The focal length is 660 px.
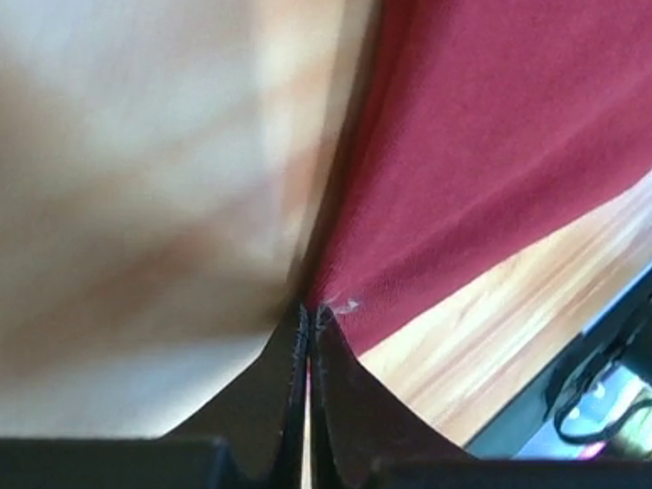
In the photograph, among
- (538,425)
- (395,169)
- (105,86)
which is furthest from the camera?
(538,425)

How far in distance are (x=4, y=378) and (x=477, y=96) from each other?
10.6cm

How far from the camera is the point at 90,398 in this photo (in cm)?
11.6

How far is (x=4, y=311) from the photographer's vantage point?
0.091m

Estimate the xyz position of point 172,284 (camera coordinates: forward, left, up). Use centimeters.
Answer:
(11.4, 2.7, -0.7)

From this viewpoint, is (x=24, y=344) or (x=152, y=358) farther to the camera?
(x=152, y=358)

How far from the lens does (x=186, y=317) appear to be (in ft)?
0.402

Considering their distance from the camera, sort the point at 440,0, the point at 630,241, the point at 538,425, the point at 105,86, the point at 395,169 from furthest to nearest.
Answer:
the point at 538,425, the point at 630,241, the point at 395,169, the point at 440,0, the point at 105,86

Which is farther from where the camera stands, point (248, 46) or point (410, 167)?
point (410, 167)

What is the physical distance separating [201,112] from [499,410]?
0.340 meters

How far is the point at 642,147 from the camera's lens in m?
0.252

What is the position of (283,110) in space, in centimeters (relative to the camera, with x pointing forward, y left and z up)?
(10.9, 0.7, 2.2)

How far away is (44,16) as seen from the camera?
0.072 meters

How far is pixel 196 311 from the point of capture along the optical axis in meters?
0.123

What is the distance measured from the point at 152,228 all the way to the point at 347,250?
0.050m

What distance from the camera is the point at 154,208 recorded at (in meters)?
0.101

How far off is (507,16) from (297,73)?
52mm

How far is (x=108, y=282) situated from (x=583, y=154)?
0.555 ft

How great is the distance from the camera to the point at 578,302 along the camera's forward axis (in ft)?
1.208

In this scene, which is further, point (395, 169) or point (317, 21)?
point (395, 169)

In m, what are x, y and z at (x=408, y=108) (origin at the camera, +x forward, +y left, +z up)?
(0.125, -0.016, 0.026)

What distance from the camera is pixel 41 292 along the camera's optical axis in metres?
0.094

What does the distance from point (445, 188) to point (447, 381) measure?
0.138 m
